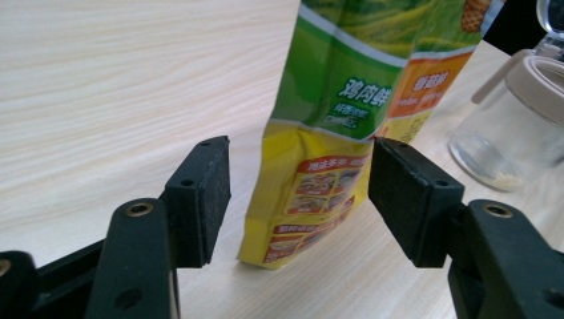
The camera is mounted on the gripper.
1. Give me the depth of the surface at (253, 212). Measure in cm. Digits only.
11.8
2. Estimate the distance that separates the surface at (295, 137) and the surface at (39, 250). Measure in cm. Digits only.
15.1
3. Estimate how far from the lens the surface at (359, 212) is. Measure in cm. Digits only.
20.9
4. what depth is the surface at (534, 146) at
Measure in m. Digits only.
0.225
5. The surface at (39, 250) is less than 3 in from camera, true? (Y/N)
N
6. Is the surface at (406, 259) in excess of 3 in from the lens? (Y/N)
Y
